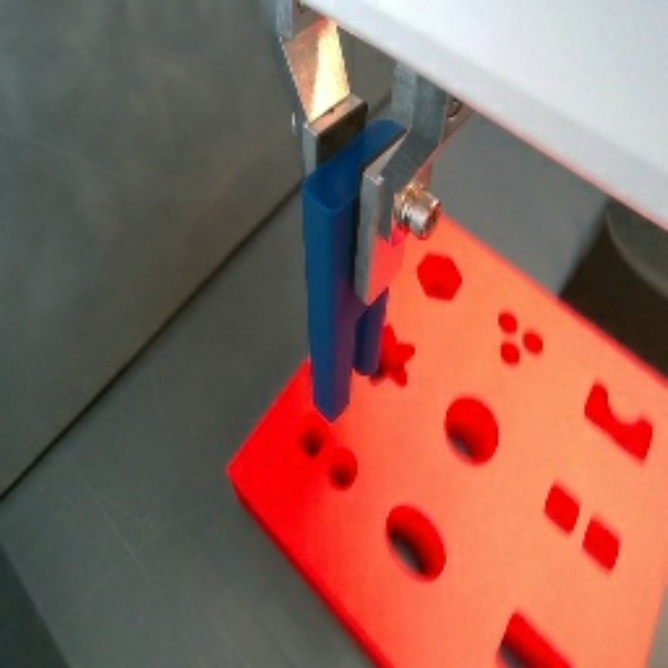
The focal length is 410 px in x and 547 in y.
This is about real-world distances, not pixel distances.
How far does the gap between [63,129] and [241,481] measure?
0.230m

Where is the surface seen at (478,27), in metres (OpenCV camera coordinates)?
(0.025, -0.039, 0.068)

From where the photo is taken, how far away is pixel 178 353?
34.1cm

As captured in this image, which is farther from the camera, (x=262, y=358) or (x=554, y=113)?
(x=262, y=358)

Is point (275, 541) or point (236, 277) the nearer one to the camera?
point (275, 541)

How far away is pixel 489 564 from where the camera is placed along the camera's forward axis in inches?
9.18

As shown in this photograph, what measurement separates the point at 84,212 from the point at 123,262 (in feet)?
0.123

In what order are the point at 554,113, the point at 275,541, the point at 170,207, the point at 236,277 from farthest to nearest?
the point at 236,277
the point at 170,207
the point at 275,541
the point at 554,113

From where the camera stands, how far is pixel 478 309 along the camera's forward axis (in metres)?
0.305

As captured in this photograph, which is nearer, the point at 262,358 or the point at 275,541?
the point at 275,541

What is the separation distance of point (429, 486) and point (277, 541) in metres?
0.098

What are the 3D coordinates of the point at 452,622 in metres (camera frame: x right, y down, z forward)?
(0.069, 0.117, 0.221)

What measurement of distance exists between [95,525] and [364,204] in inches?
10.64

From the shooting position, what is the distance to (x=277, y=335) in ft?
1.148

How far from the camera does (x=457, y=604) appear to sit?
225 mm

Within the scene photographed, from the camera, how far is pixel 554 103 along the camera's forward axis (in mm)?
63

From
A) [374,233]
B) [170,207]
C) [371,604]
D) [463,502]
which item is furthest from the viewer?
[170,207]

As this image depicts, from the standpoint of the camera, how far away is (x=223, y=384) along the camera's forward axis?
330 mm

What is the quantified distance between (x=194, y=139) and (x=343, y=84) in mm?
257

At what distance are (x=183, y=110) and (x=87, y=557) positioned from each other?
0.876 feet

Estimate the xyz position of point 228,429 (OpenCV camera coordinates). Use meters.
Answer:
(-0.075, 0.053, 0.315)

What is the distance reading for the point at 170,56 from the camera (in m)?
0.333

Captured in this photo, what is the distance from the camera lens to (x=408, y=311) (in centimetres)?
30.3
